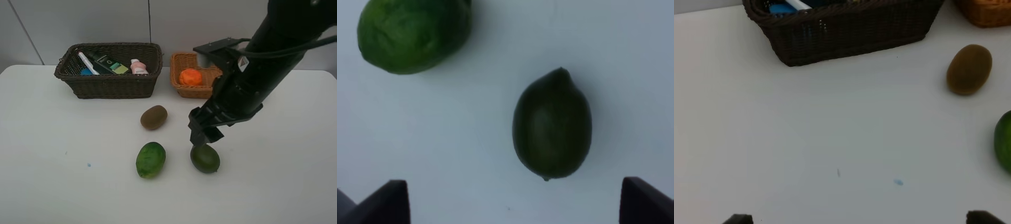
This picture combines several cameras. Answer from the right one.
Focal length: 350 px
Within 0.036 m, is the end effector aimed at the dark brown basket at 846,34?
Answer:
yes
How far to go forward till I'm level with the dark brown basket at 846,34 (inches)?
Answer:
16.0
